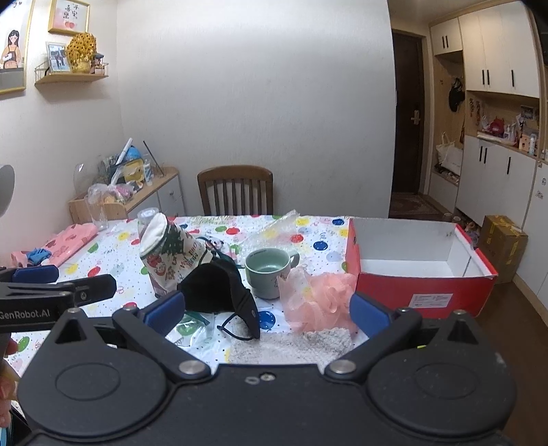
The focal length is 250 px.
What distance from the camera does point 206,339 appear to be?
0.40 m

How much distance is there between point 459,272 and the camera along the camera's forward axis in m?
0.46

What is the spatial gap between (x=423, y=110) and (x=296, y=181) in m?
2.38

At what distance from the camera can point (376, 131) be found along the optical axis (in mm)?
1274

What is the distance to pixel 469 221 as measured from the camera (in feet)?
6.64

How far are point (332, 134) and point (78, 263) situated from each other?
1.32 m

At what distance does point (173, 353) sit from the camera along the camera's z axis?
0.06 metres

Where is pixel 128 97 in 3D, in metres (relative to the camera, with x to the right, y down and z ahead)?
(-0.860, -0.834, 1.228)

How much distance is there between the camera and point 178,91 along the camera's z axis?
4.016 feet

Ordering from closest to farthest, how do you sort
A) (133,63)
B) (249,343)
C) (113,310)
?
(249,343), (113,310), (133,63)

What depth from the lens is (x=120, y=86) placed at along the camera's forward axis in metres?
1.19

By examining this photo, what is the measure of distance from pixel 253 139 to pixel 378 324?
137.6 centimetres

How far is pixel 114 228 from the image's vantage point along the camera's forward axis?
0.83 meters

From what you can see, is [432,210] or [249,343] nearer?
[249,343]

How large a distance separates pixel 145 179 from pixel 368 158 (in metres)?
1.25

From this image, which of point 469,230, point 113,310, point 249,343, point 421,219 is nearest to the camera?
point 249,343

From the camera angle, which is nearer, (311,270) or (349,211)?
(311,270)

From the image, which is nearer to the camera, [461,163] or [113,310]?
[113,310]

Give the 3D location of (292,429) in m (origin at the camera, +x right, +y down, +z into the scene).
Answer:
(0.005, 0.037, 0.037)

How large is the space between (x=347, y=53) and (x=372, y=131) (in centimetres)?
47.0

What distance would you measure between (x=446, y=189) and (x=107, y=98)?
3238 mm

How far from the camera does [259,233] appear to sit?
0.66 metres

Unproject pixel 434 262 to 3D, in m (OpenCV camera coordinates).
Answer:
(0.411, 0.072, 0.536)
